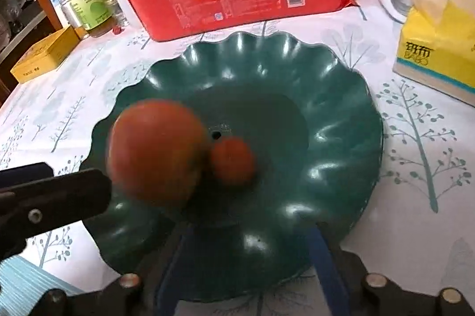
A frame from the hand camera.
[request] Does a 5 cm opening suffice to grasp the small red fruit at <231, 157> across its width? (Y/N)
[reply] Y
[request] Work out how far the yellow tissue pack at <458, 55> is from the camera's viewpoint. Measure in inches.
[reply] It's roughly 6.5 in from the lens.
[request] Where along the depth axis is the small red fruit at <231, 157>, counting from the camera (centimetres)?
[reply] The camera is 17.4 cm from the small red fruit at <231, 157>.
